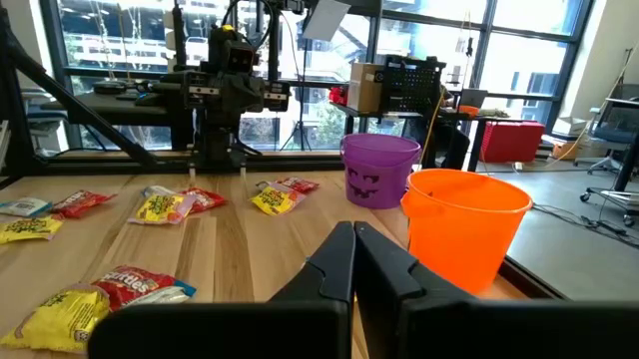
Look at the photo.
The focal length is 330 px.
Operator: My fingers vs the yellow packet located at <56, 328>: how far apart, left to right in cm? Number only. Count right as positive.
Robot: -23.8
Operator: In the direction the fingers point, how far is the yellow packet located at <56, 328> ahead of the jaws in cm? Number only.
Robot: 11.3
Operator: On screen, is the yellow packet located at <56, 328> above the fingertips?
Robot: no
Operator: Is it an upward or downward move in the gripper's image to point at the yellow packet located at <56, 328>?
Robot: down
